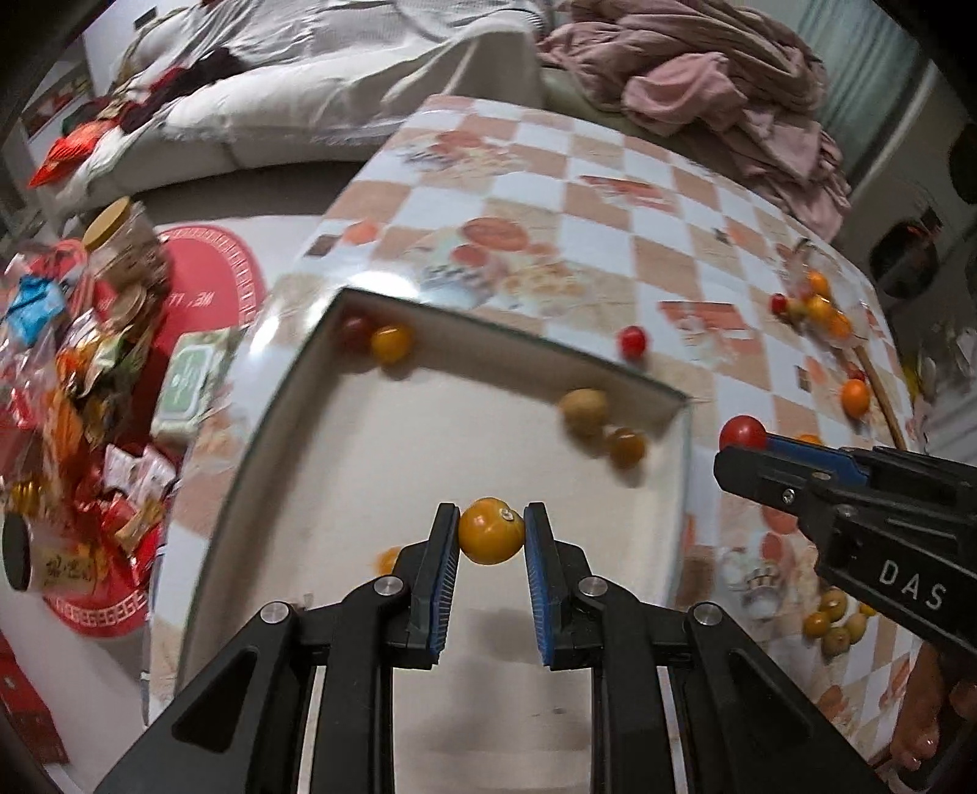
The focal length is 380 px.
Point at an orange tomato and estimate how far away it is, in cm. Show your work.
Pixel: (626, 446)
Opposite edges: (608, 455), (646, 441)
Apparent span = √((646 - 608)² + (455 - 441)²) = 40 px
Real span ≈ 2.2 cm
Depth = focal length · real span / apparent span = 380 · 2.2 / 40 = 20.9 cm
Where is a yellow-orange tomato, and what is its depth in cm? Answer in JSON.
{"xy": [489, 533], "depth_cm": 10.5}
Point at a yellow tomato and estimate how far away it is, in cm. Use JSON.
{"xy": [391, 342], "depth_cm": 19.8}
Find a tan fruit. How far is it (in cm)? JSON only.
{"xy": [584, 411], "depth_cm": 19.0}
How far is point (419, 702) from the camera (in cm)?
13.9
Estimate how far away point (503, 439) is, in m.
0.20
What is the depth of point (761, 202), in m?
0.37
